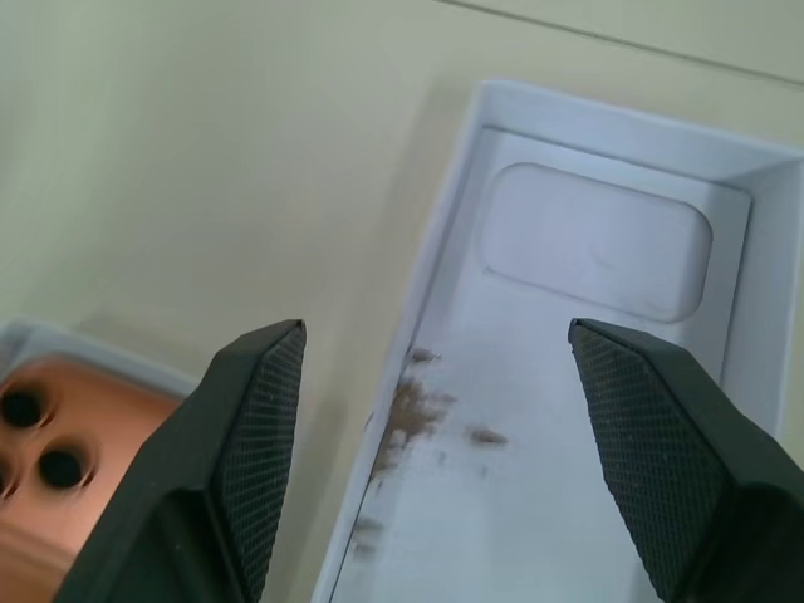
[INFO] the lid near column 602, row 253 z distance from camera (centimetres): 16.6
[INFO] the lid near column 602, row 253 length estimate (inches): 3.0
